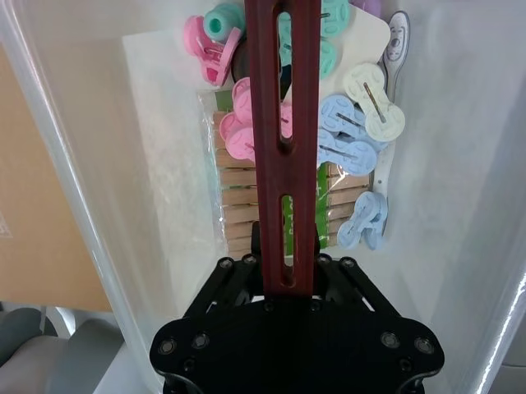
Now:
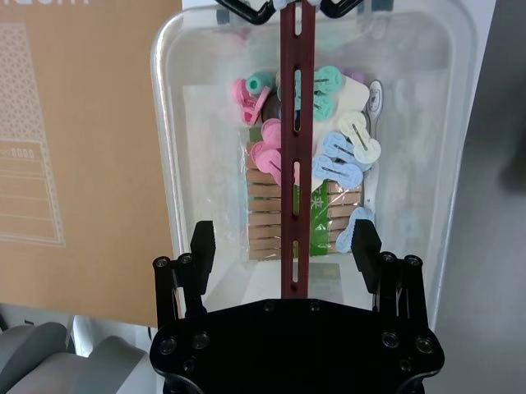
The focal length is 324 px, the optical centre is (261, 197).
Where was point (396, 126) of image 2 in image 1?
[424, 81]
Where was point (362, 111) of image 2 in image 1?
[379, 62]
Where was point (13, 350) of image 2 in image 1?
out of view
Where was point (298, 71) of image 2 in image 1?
[285, 19]
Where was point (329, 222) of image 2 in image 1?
[329, 212]
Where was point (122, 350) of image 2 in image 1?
[102, 333]
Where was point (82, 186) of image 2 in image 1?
[14, 167]
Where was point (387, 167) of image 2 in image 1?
[407, 137]
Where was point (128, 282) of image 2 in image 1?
[94, 272]
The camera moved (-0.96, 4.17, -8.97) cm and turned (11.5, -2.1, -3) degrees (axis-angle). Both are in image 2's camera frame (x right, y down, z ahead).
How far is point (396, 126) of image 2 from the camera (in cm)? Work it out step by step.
Same point in image 1: (424, 81)
Lens distortion: small
Without the rotation = (424, 81) rotated by (-11.5, 2.1, 3) degrees = (435, 157)
Parallax in x = 435 − 396 = 39 px
Pixels from centre = 435 − 261 = 174 px
Depth = (focal length × move right − pixels from centre × move ahead) ÷ parallax = (324 × (-0.96) − 174 × (-8.97)) ÷ 39 = (-311.04 − (-1560.78)) ÷ 39 = 1249.74 ÷ 39 = 32.0 cm
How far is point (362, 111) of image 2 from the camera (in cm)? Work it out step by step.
Same point in image 1: (379, 62)
Lens distortion: small
Without the rotation = (379, 62) rotated by (-11.5, 2.1, 3) degrees = (390, 138)
Parallax in x = 390 − 362 = 28 px
Pixels from centre = 390 − 261 = 129 px
Depth = (focal length × move right − pixels from centre × move ahead) ÷ parallax = (324 × (-0.96) − 129 × (-8.97)) ÷ 28 = (-311.04 − (-1157.13)) ÷ 28 = 846.09 ÷ 28 = 30.2 cm
